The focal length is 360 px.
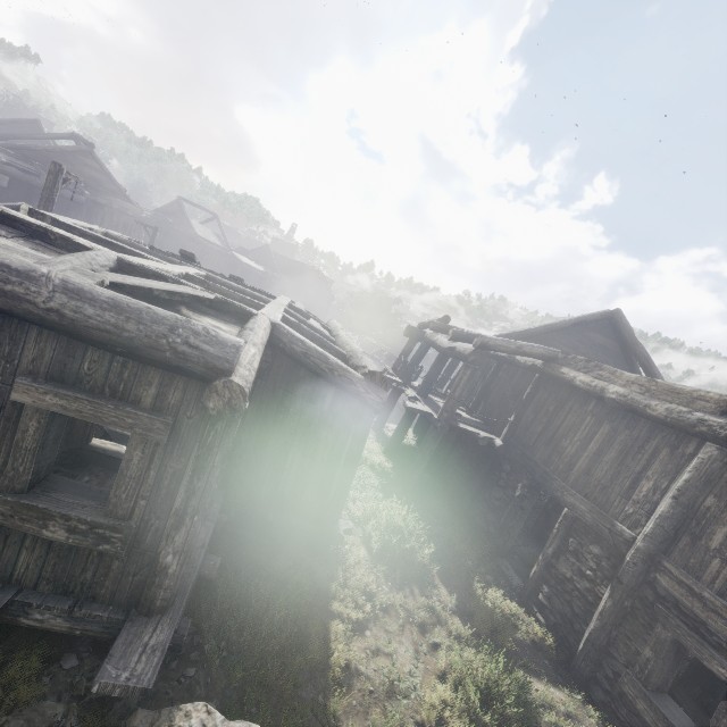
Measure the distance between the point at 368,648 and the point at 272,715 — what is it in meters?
1.71

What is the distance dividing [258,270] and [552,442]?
149 ft

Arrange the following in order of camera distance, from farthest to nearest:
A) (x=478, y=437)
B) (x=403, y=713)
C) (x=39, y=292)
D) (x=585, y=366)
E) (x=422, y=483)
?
(x=422, y=483) → (x=478, y=437) → (x=585, y=366) → (x=403, y=713) → (x=39, y=292)

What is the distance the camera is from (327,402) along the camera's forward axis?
6.30 metres

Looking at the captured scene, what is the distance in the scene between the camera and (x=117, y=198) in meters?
27.7

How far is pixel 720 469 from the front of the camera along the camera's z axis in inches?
231

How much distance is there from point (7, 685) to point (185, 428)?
263cm

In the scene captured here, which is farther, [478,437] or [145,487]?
[478,437]

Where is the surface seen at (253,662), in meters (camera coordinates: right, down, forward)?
(-1.26, 3.44, 4.18)

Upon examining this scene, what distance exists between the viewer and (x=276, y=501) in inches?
251

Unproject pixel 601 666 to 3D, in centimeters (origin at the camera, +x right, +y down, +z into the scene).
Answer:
(403, 512, 615)

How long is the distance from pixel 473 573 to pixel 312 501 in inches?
168

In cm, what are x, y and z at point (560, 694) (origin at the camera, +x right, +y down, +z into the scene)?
(322, 541, 593)

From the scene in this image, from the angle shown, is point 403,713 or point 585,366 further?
point 585,366

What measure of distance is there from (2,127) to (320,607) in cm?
4598

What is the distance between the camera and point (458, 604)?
275 inches

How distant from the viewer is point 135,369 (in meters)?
3.48

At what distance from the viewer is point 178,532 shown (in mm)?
3738

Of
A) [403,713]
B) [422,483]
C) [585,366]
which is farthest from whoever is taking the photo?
[422,483]

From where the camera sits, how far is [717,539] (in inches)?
216

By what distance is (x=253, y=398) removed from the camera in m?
6.04

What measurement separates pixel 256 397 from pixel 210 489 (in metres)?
2.32
